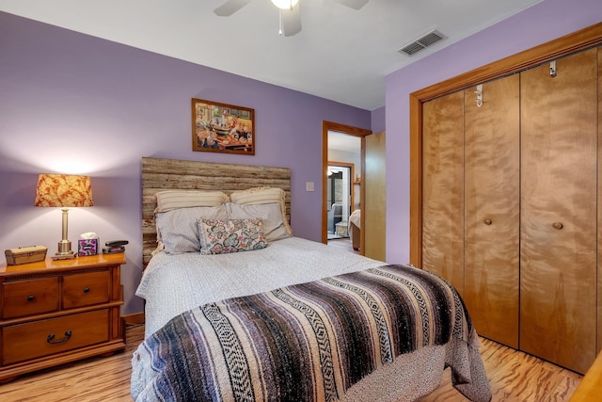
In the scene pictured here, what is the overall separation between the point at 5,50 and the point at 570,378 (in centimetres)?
443

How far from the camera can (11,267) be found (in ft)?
5.46

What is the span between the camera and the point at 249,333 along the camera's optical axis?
813 mm

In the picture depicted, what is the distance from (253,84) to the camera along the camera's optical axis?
2963 mm

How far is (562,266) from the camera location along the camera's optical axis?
172 cm

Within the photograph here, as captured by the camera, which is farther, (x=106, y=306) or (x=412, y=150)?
(x=412, y=150)

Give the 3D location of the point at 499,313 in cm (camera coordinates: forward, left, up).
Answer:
(204, -154, -87)

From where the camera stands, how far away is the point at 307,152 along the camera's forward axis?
11.0ft

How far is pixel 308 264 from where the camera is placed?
1.62 metres

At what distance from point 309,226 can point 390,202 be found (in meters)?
1.04

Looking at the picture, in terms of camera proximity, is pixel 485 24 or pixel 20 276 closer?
pixel 20 276

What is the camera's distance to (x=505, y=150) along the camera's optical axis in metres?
1.97

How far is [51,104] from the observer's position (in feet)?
6.72

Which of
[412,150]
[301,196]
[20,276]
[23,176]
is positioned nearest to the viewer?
[20,276]

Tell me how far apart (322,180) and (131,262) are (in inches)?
89.8

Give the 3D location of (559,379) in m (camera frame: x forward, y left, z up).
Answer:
(1.63, -1.61, -1.11)

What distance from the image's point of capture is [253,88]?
9.71 feet

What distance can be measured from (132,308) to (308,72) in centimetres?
286

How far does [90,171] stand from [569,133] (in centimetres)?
351

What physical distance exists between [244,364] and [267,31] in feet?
7.49

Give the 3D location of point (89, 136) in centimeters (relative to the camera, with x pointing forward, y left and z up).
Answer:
(217, 175, 54)

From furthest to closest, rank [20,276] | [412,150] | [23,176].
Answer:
[412,150] > [23,176] > [20,276]

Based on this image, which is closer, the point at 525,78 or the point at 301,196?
the point at 525,78
